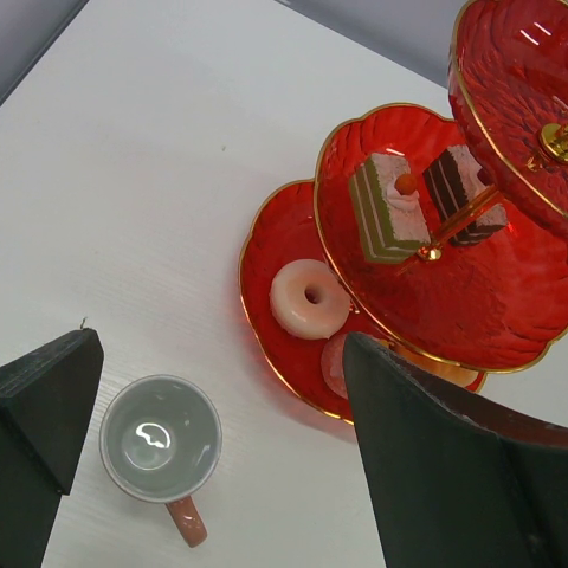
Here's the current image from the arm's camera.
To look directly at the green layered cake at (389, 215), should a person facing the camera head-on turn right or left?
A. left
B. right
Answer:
A. left
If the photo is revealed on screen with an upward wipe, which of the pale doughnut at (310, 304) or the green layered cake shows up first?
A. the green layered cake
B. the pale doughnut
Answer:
B. the pale doughnut
